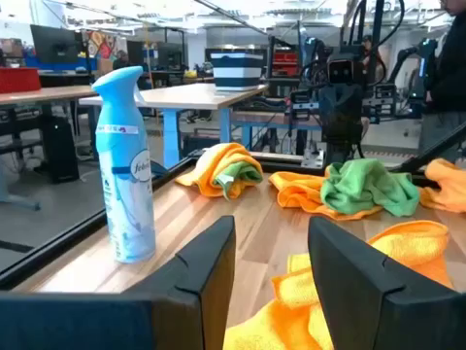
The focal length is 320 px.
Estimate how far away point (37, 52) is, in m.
3.229
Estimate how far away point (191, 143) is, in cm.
290.7
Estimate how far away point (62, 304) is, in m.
0.035
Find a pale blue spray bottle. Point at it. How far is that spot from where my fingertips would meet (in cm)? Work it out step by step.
Where the fingertips would meet: at (275, 232), depth ≈ 11.0 cm
Pale blue spray bottle: at (123, 165), depth ≈ 36.7 cm
Forward = object depth - fingertip depth = 36.7 - 11.0 = 25.7 cm
Right of the fingertips ≈ -15.4 cm
Down from the fingertips ≈ -3.3 cm
Distance = √(forward² + right² + down²) = √(25.7² + (-15.4)² + (-3.3)²) = 30.1 cm
